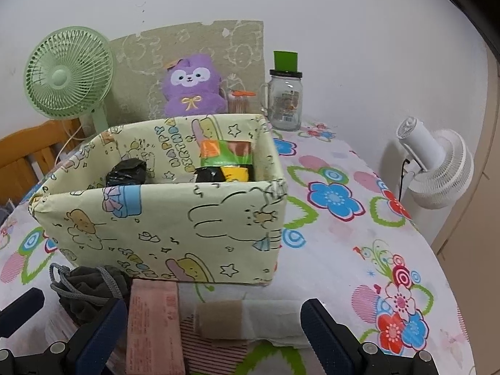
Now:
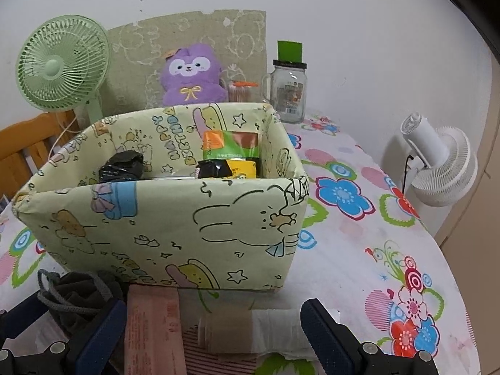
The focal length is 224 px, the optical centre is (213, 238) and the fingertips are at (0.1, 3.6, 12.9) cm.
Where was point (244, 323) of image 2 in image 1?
[235, 313]
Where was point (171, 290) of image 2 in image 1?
[171, 284]
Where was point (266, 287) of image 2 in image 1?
[256, 280]
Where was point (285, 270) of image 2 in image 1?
[272, 264]
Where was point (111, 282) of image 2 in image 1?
[117, 275]
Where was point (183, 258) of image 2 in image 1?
[181, 252]
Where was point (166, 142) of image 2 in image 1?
[167, 150]
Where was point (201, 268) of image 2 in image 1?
[197, 262]
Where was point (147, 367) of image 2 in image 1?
[147, 349]
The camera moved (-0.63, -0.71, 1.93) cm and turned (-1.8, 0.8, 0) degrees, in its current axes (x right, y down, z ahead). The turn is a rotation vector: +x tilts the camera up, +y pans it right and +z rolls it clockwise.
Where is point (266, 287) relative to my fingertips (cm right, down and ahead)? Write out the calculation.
Match in image 1: (256, 280)
Lens distortion: small
With the camera's turn undone = (256, 280) rotated by (1.8, -0.8, 0) degrees = (253, 273)
Parallax in y = 273 - 287 = -14 px
Pixels from centre = 273 - 238 = 35 px
Depth = (focal length * move down - pixels from centre * move ahead) / parallax = (224 * (-0.71) - 35 * 1.93) / (-14) = (-159.04 - 67.55) / (-14) = -226.59 / (-14) = 16.2 cm
Right of the camera: about 4.0 cm
Down from the camera: about 3.6 cm
Offset = (right, down, depth) - fingertips = (4.0, 3.6, 16.2) - (0.1, 3.6, 12.9) = (3.9, 0.0, 3.3) cm
Between the fingers? no
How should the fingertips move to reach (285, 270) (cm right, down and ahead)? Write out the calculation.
Match in image 1: (272, 264)
Lens distortion: small
With the camera's turn undone = (272, 264) rotated by (1.8, -0.8, 0) degrees = (268, 257)
Parallax in x = 268 - 285 = -17 px
Pixels from centre = 268 - 213 = 55 px
Depth = (focal length * move right - pixels from centre * move ahead) / parallax = (224 * (-0.63) - 55 * 1.93) / (-17) = (-141.12 - 106.15) / (-17) = -247.27 / (-17) = 14.5 cm
Right of the camera: about 4.9 cm
Down from the camera: about 2.2 cm
Offset = (right, down, depth) - fingertips = (4.9, 2.2, 14.5) - (0.1, 3.6, 12.9) = (4.8, -1.4, 1.6) cm
Between the fingers? no
